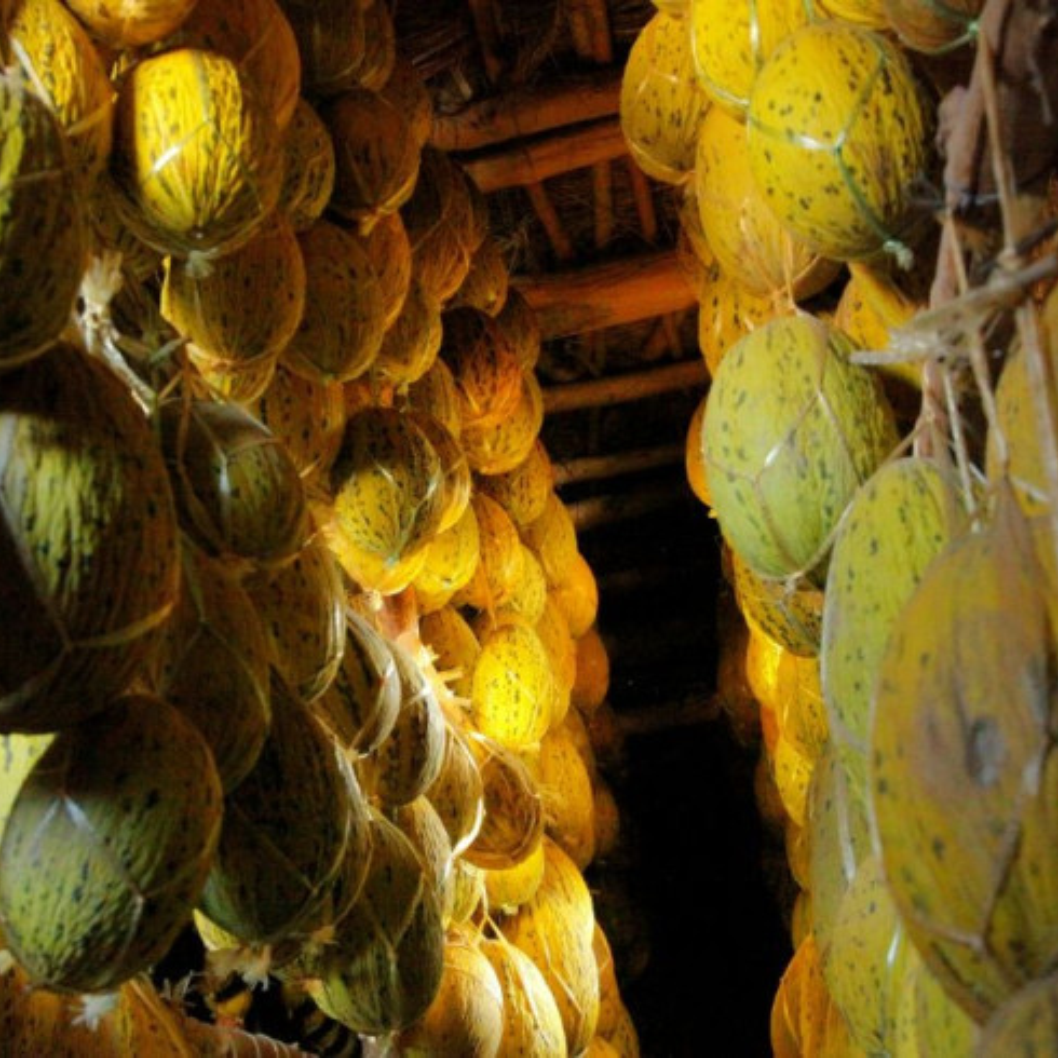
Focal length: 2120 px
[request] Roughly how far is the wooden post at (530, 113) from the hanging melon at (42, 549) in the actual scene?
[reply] 1.4 meters
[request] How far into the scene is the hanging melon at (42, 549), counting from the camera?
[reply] 1.6 meters
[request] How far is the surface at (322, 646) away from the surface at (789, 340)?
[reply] 0.5 meters
